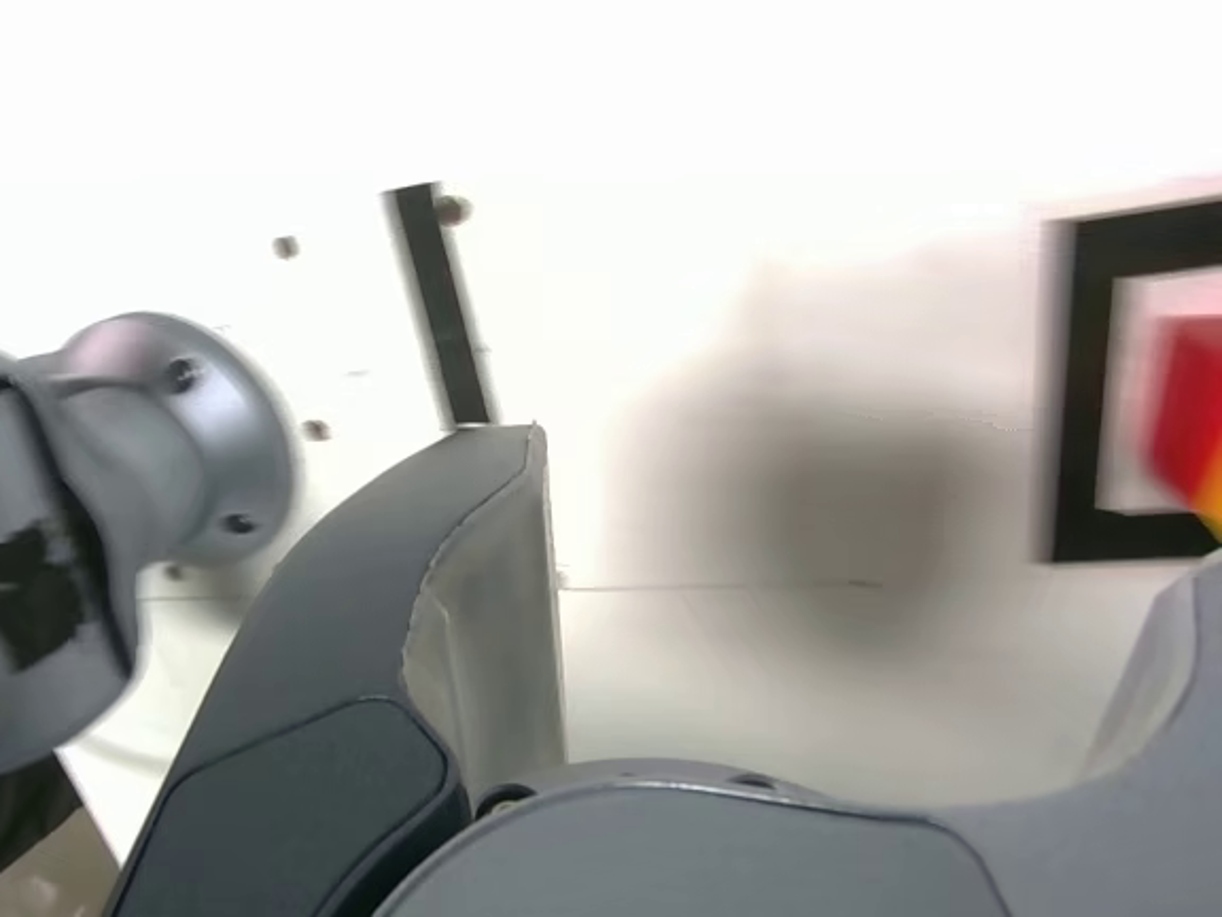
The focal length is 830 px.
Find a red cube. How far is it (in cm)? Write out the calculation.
Pixel: (1184, 414)
Edges: (1184, 319), (1184, 502)
Size in pixels = 502 - 319 = 183 px
Actual size ~ 5.0 cm
Depth = focal length * actual size / size in pixels = 830 * 5.0 / 183 = 22.7 cm
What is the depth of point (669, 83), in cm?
23.0
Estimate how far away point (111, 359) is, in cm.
30.0
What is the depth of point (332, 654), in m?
0.08
